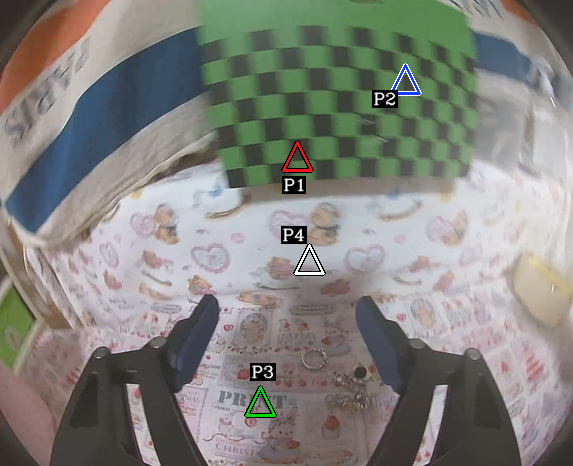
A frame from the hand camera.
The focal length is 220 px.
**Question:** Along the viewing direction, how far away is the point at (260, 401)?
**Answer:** 13.3 cm

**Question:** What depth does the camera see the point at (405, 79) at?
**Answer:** 8.3 cm

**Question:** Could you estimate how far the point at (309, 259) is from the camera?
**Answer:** 17.8 cm

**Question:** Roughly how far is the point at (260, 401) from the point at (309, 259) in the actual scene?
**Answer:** 12.2 cm

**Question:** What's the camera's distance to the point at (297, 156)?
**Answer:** 11.6 cm

